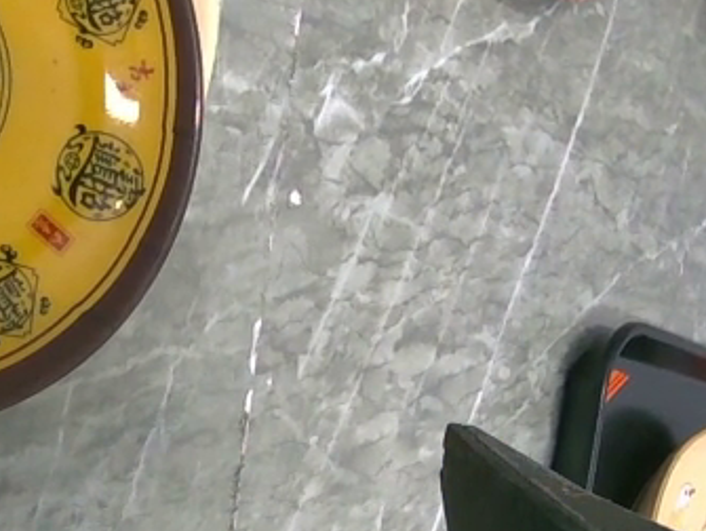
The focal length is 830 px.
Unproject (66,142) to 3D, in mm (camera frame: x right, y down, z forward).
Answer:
(-70, -30, 198)

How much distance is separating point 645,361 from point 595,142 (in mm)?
130

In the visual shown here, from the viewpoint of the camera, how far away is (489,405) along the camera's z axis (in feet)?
1.221

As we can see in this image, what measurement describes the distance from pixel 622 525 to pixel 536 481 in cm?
1.6

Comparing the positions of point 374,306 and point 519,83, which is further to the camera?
point 519,83

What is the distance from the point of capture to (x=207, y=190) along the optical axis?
0.249m

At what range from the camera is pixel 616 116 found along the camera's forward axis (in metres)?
0.451

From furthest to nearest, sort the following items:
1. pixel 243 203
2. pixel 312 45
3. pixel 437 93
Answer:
pixel 437 93 > pixel 312 45 > pixel 243 203

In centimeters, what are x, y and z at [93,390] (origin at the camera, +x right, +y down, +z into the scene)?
(-7.2, 3.4, 22.0)

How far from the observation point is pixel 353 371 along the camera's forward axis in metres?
0.302

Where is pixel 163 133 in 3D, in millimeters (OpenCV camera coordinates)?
(-49, -34, 211)

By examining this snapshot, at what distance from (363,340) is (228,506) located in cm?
8.1

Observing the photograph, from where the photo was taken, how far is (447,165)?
0.342 metres

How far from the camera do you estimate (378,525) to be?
0.316 metres

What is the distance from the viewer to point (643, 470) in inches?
19.40

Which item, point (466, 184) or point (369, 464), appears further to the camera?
point (466, 184)

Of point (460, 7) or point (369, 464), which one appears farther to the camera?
point (460, 7)

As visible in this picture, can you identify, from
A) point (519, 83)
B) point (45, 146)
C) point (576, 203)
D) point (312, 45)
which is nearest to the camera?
point (45, 146)

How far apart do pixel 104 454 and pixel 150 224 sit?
0.068 m

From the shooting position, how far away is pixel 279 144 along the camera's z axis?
0.889ft

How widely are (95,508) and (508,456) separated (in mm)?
141

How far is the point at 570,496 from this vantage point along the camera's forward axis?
109mm

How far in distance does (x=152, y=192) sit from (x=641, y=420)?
36.6 centimetres
